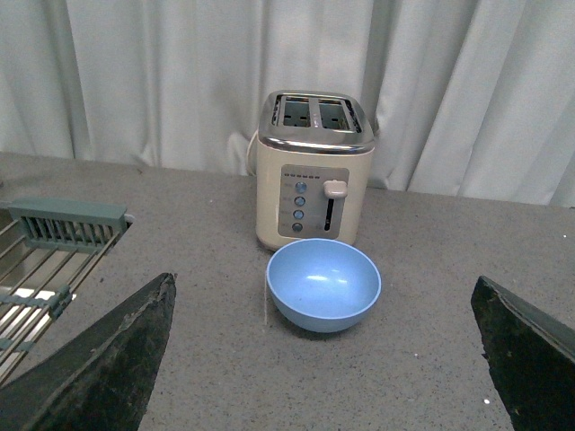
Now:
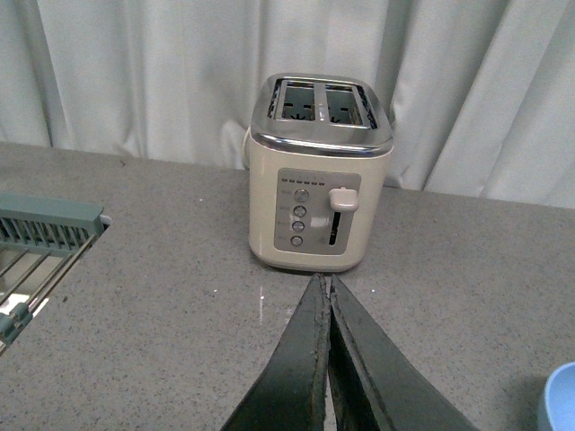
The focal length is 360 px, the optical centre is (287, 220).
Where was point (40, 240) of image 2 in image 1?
[70, 238]
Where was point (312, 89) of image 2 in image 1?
[307, 103]
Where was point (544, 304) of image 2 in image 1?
[509, 280]
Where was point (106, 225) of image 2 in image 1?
[129, 223]
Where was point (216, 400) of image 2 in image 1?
[234, 353]
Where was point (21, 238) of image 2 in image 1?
[52, 237]
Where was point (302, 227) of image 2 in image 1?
[301, 215]
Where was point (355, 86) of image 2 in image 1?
[343, 100]
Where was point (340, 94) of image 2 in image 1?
[331, 107]
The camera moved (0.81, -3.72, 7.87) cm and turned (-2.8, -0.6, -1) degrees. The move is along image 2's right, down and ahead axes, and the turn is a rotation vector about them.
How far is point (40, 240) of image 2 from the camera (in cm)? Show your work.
Match in image 1: (70, 238)
Lens distortion: small
Corrected for the turn = (70, 238) rotated by (2.8, 0.6, 1) degrees = (75, 217)
Disparity in x = 75 - 40 = 35 px
Pixels from centre = 75 - 287 = -212 px
Depth = (focal length * move right - pixels from centre * move ahead) / disparity = (360 * 0.81 - (-212) * 7.87) / 35 = (291.6 - (-1668.44)) / 35 = 1960.04 / 35 = 56.0 cm
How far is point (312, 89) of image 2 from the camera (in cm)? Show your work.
Match in image 1: (307, 103)
Lens distortion: small
Corrected for the turn = (307, 103) rotated by (2.8, 0.6, 1) degrees = (313, 84)
Disparity in y = 84 - 89 = -5 px, too small to triangulate
Depth ~ 48.5 cm
